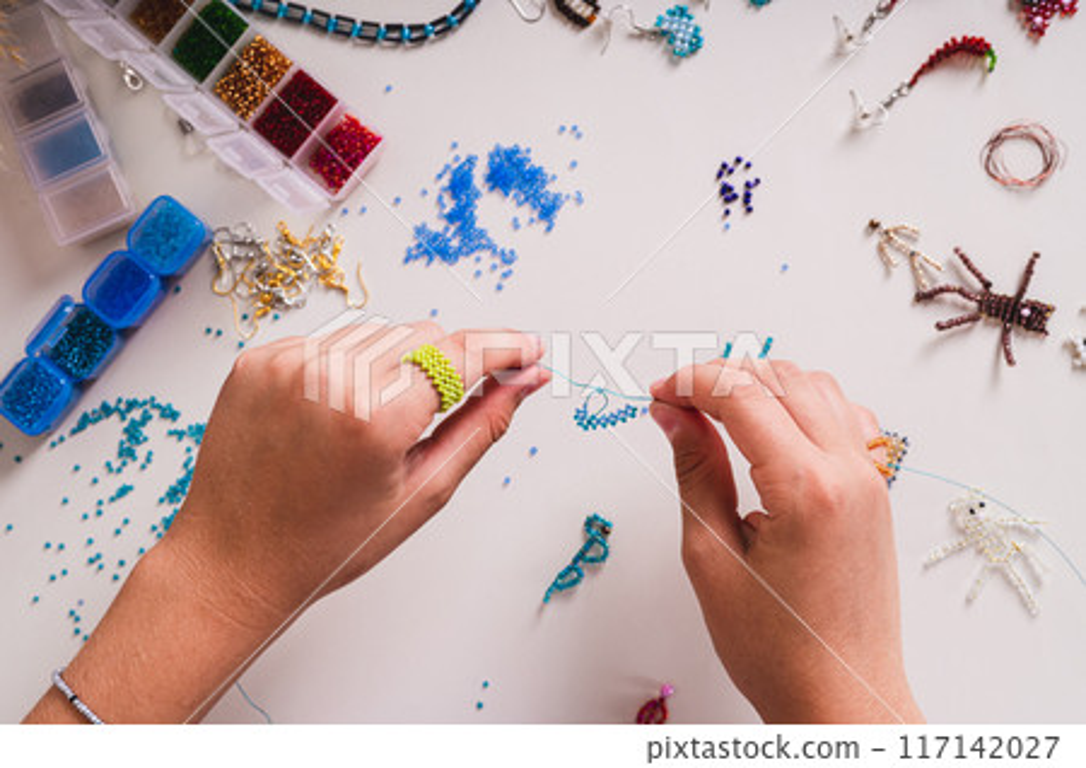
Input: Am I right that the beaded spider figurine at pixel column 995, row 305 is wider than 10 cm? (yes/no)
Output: No
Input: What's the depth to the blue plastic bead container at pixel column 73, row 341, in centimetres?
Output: Roughly 47.8 cm from the viewpoint.
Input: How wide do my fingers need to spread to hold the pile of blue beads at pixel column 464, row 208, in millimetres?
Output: Roughly 72 mm.
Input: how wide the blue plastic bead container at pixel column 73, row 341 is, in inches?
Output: Around 1.4 in, I'd say.
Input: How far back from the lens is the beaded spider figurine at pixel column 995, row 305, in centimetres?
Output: 47.0 cm, roughly.
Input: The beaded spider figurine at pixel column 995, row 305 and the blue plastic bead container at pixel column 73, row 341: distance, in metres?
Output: Roughly 0.394 m.
